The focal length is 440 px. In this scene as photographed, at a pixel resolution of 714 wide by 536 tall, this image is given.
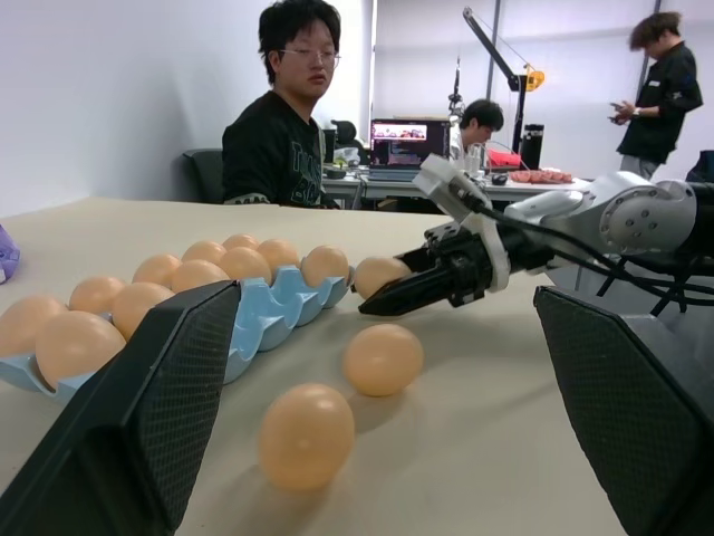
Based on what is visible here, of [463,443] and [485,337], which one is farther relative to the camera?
[485,337]

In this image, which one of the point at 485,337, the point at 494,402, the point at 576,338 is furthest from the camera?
the point at 485,337

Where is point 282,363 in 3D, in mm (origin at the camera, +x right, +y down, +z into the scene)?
(-44, 60, 279)

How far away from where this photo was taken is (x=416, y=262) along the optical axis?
369 millimetres

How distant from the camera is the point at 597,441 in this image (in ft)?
0.254

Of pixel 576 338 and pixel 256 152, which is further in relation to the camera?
pixel 256 152

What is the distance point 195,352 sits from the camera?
76 mm

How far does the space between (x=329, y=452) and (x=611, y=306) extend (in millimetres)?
127

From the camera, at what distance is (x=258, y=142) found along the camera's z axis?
1.031m

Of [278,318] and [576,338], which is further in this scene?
[278,318]

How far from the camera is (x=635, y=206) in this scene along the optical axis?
1.026ft

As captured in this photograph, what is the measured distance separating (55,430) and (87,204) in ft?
2.912

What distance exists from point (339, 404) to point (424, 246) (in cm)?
21.8

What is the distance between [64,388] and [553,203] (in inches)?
13.48

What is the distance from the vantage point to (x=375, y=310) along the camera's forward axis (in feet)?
1.116

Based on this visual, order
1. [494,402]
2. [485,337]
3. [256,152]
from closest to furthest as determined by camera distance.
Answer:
[494,402] < [485,337] < [256,152]

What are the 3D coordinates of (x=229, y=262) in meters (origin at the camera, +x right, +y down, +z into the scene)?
(-0.088, -0.005, 0.315)

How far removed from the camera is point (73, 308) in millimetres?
259

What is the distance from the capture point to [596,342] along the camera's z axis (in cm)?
7.9

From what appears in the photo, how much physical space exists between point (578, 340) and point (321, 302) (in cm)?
25.2

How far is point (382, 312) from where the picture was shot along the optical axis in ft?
1.111

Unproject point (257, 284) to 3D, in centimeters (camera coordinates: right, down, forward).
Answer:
(-6.6, 1.0, 30.6)

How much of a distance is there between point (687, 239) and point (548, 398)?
183 mm
